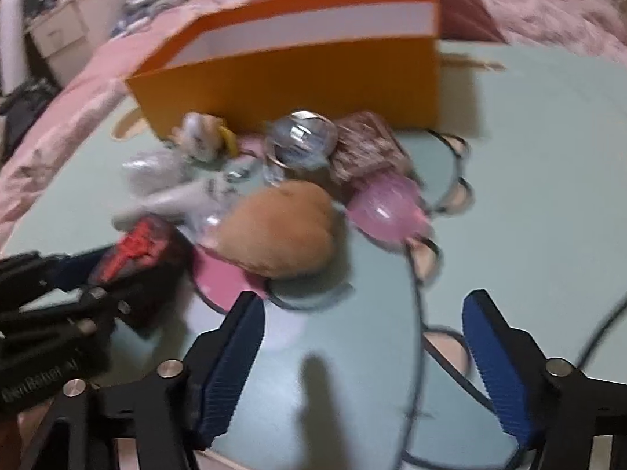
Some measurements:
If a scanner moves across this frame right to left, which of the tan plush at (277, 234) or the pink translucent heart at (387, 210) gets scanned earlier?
the pink translucent heart
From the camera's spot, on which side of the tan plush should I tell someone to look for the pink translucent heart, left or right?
right
